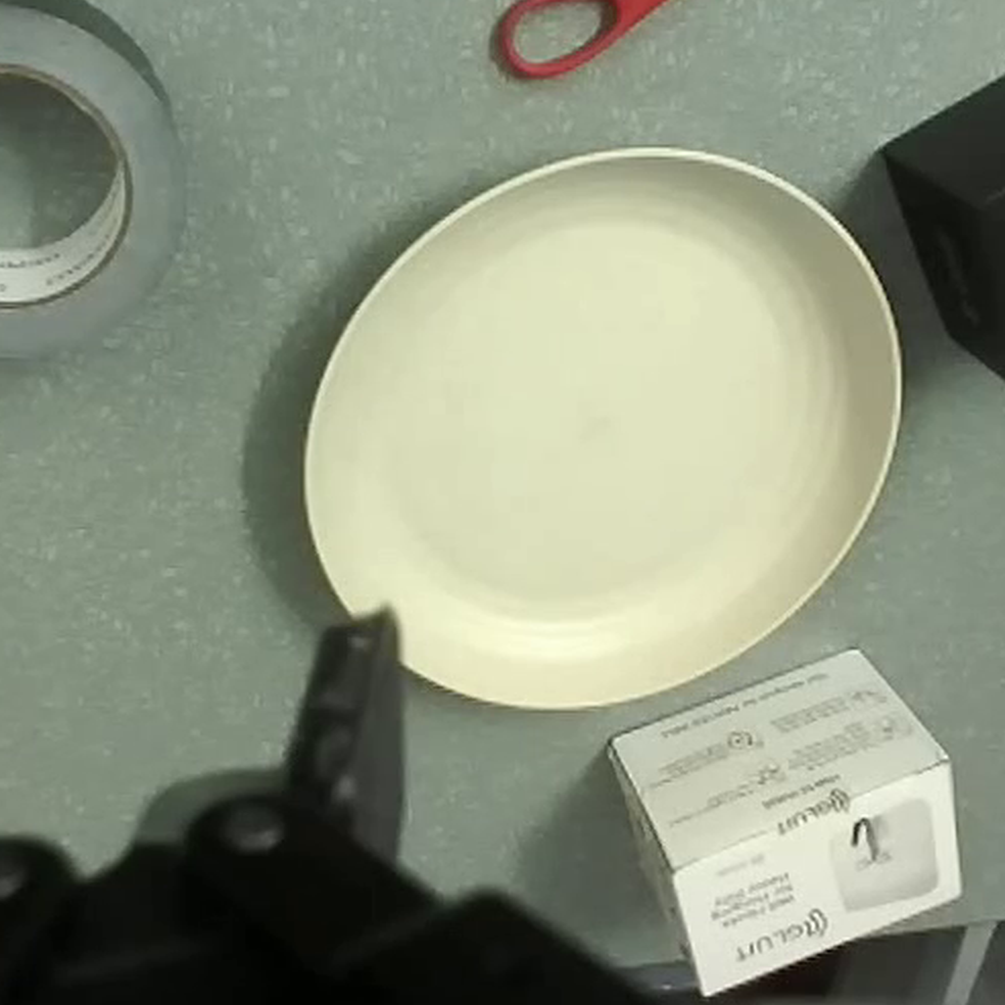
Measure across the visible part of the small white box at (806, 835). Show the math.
Real size ≈ 12.3 cm
Edges: (750, 687), (846, 941)
Apparent size = √((846 − 750)² + (941 − 687)²) = 272 px
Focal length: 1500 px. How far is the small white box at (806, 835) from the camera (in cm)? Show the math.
Distance from the camera = focal length × real size / apparent size = 1500 × 12.3 / 272 = 67.8 cm
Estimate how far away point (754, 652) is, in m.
0.713
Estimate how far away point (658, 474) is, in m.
0.646
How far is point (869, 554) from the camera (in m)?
0.704
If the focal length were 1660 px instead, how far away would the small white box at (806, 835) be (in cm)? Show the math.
Distance from the camera = focal length × real size / apparent size = 1660 × 12.3 / 272 = 75.1 cm
